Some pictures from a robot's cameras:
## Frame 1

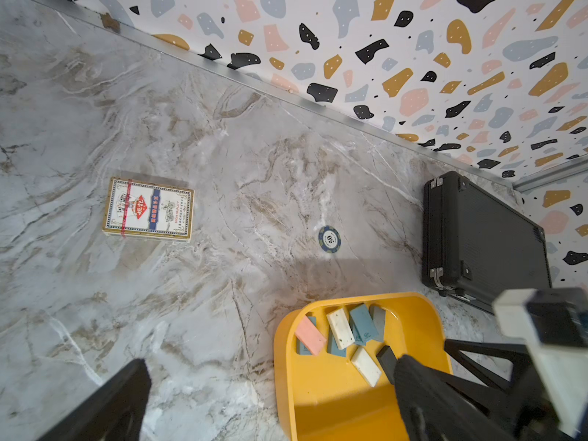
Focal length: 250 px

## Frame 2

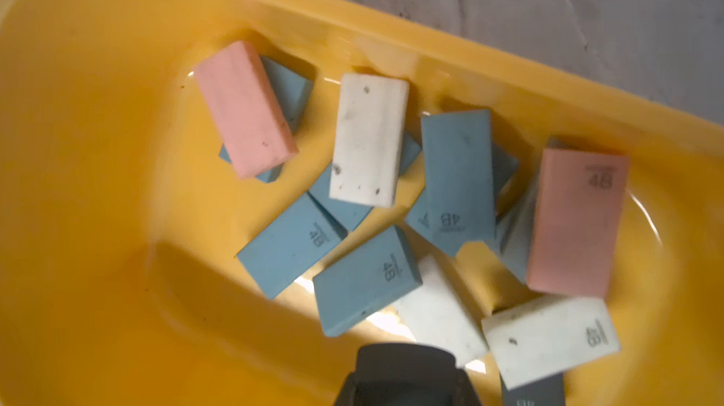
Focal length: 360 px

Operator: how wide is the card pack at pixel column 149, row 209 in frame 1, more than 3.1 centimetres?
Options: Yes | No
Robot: Yes
